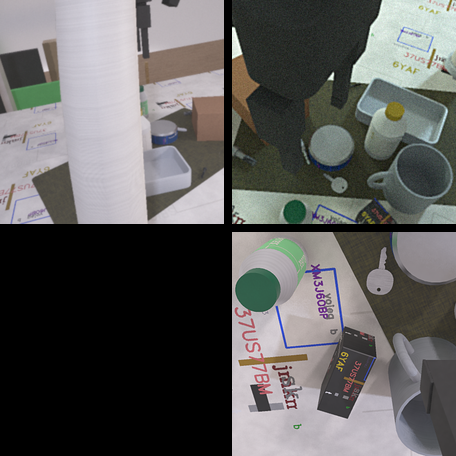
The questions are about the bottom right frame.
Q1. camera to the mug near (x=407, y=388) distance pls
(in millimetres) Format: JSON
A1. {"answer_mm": 306}

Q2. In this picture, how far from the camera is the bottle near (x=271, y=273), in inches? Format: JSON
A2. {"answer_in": 9.6}

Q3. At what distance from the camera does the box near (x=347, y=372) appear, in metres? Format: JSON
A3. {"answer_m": 0.334}

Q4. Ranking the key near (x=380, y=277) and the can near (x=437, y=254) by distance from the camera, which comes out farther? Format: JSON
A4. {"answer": "key"}

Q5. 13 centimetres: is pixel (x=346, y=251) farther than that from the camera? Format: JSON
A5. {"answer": true}

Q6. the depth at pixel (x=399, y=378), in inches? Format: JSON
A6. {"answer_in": 13.0}

